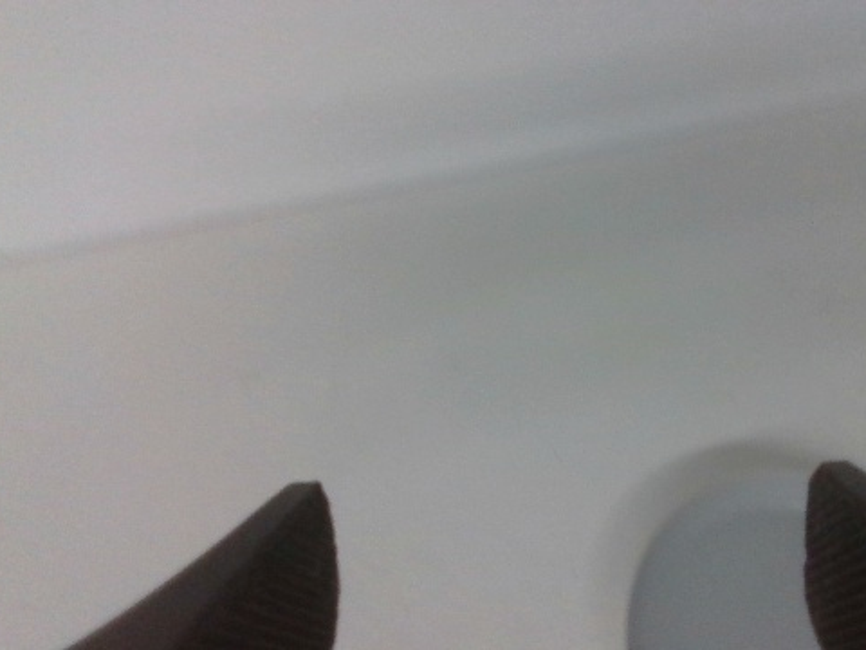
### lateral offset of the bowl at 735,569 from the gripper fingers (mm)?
Right 92 millimetres.

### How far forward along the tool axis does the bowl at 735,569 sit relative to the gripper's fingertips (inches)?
~10.1 inches.

